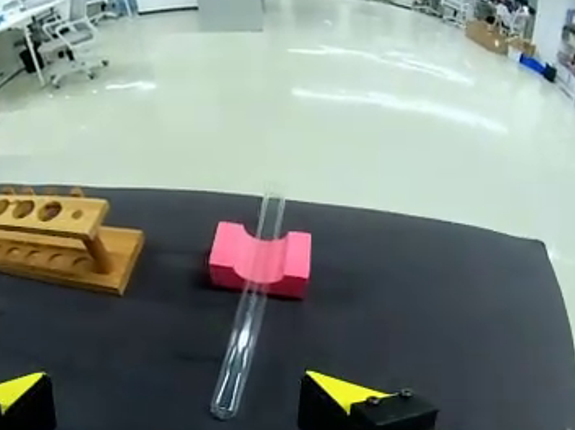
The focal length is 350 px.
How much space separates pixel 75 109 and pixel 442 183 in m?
2.447

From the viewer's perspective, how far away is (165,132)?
1.877 m

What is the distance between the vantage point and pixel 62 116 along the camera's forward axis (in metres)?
2.000

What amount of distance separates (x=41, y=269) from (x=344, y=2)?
568.5 cm

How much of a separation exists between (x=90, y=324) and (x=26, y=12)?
3.893 meters

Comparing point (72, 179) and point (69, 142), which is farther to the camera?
point (69, 142)

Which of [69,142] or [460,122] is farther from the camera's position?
[460,122]

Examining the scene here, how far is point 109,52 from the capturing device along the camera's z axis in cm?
292.0

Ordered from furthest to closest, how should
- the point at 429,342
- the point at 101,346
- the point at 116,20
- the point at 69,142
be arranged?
1. the point at 116,20
2. the point at 69,142
3. the point at 429,342
4. the point at 101,346

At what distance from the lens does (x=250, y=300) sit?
0.913 ft

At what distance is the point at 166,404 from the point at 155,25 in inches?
176.49

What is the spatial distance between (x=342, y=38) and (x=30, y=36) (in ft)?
10.279

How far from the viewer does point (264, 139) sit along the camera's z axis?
1.899 m

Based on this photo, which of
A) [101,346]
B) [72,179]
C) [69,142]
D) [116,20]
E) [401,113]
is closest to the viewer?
[101,346]

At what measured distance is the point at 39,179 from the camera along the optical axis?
1.519 metres

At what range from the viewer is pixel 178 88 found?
2.289 metres

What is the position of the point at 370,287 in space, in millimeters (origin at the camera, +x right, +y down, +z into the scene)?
(78, 62, 304)

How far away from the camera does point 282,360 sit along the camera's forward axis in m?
0.246

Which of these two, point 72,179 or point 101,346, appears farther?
point 72,179

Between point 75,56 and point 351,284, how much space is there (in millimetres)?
3362

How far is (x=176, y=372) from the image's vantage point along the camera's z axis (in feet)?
0.745

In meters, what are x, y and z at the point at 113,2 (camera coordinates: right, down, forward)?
(-2.237, -3.266, 3.914)

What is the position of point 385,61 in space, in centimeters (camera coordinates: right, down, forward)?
(103.2, -147.8, 303.7)
